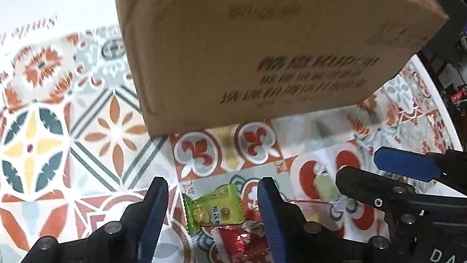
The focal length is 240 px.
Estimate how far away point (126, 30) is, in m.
0.085
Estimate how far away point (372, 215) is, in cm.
18.4
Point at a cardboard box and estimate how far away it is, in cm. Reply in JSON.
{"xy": [253, 8], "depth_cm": 8.6}
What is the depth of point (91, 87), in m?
0.208
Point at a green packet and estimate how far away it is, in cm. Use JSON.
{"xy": [219, 208], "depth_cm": 16.5}
